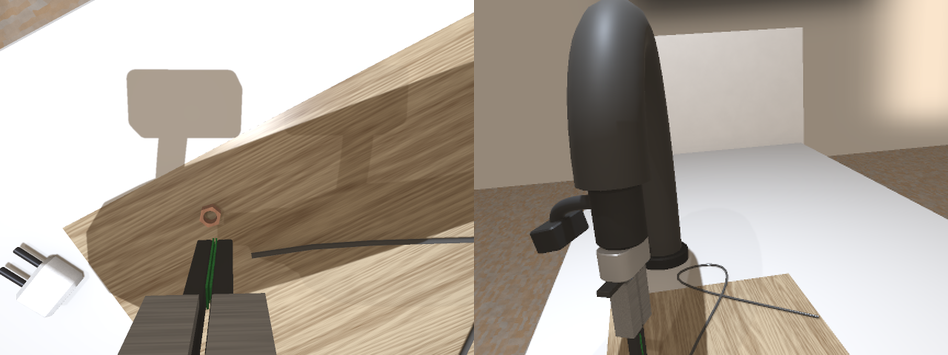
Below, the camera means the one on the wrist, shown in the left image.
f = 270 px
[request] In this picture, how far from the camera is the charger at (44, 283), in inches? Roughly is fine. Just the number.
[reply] 7
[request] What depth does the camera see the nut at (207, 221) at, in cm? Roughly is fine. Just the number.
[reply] 18
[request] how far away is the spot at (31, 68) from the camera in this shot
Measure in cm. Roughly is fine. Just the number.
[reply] 15
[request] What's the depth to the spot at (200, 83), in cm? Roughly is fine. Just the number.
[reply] 16
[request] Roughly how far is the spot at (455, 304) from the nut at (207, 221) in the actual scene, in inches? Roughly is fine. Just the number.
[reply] 8
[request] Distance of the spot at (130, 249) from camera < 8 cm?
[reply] No
